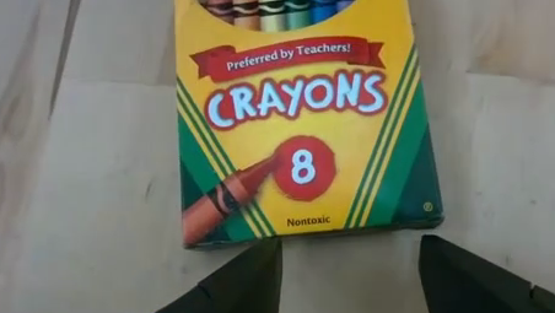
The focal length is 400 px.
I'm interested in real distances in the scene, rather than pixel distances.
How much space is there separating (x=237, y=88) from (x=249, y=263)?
51 mm

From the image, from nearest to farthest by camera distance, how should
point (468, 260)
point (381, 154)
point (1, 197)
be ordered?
point (468, 260) < point (381, 154) < point (1, 197)

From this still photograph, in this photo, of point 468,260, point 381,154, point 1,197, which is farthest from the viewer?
point 1,197

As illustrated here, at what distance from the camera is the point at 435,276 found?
0.295 feet

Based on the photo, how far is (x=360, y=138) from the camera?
0.106m

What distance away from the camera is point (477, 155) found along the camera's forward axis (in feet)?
0.368

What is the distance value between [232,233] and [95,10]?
0.306 feet

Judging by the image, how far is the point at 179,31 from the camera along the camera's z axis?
0.121m

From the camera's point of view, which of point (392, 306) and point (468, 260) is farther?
point (392, 306)

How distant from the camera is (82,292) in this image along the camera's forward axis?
0.120m

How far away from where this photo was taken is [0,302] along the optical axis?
0.123 m

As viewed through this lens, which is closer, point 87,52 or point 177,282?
point 177,282

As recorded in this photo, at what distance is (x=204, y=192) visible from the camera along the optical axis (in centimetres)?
11.1

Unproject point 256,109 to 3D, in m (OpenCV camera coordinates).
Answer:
(-0.006, -0.013, 0.112)

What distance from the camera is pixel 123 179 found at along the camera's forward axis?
0.127m

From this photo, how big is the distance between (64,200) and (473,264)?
0.387 ft

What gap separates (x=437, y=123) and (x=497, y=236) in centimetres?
3.7

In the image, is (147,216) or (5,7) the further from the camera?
(5,7)

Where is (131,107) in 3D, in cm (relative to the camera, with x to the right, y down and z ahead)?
(-4.6, -1.5, 13.3)

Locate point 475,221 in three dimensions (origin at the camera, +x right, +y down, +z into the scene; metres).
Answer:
(0.057, 0.019, 0.108)

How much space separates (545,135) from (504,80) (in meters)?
0.021

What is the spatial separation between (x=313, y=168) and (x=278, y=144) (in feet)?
0.039

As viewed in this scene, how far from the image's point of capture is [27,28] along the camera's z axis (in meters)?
0.146
